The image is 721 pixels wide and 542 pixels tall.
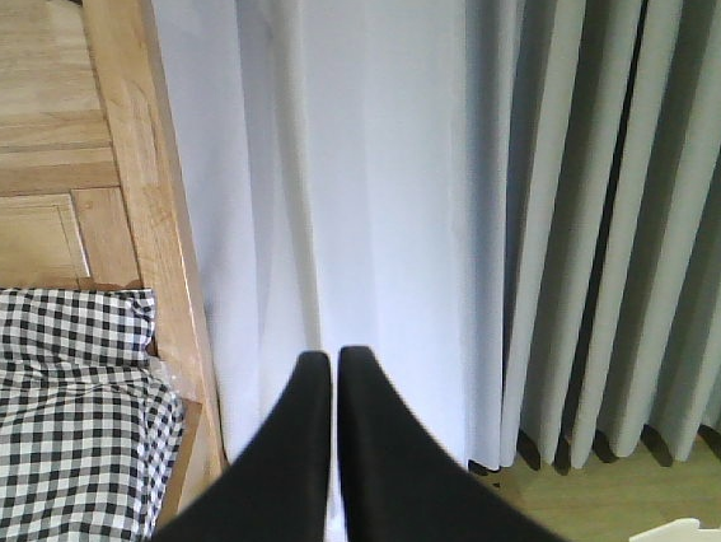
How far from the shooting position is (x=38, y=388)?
0.740 meters

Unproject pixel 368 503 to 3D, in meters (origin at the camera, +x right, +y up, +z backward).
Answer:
(0.001, -0.026, -0.074)

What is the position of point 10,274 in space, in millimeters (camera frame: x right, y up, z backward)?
(-465, -4, -828)

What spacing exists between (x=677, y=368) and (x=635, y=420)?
5.08 inches

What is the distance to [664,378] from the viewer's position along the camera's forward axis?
1312 millimetres

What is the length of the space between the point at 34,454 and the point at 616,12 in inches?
36.45

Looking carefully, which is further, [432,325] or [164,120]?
[432,325]

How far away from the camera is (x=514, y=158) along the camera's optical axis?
3.314ft

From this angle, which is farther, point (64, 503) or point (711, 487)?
point (711, 487)

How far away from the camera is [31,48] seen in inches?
28.93

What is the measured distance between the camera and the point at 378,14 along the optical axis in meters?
0.811

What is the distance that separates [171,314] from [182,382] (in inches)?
4.75

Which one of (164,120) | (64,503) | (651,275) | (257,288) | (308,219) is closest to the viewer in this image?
(64,503)

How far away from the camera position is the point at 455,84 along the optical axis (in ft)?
2.791

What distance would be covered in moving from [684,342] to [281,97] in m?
0.888

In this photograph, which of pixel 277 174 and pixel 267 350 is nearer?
pixel 277 174

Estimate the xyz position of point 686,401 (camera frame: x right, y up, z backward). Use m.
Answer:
(0.622, -0.248, -1.272)

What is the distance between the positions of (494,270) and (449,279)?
7.8 centimetres

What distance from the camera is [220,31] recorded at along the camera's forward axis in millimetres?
817

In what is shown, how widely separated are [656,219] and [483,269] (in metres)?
0.308

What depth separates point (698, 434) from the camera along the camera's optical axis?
1.422m

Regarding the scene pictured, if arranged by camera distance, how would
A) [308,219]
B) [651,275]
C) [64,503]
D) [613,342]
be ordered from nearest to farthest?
[64,503], [308,219], [651,275], [613,342]

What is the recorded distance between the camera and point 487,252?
3.490 ft
